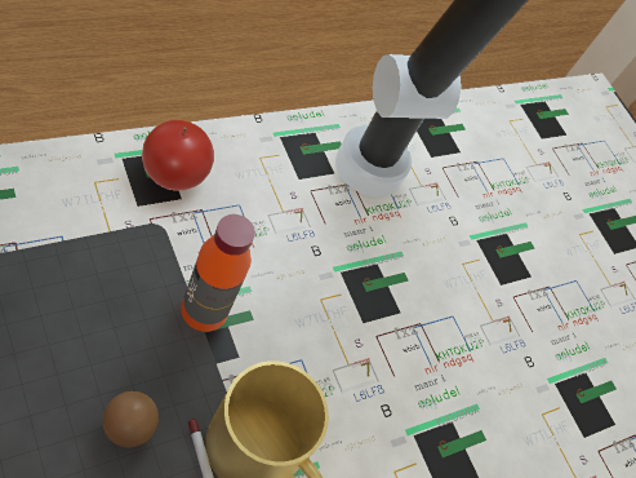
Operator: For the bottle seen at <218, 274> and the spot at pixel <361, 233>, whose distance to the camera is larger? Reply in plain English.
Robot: The spot at pixel <361, 233> is deeper.
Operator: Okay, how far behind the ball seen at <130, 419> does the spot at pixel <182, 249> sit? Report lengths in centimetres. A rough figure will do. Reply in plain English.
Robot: My estimate is 14 cm.
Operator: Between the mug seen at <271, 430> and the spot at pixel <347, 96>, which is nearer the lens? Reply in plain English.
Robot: Pretty sure it's the mug seen at <271, 430>.
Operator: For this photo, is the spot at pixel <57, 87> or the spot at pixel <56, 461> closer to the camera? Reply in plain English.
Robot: Pretty sure it's the spot at pixel <56, 461>.
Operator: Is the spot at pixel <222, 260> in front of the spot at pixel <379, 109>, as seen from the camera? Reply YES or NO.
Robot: YES
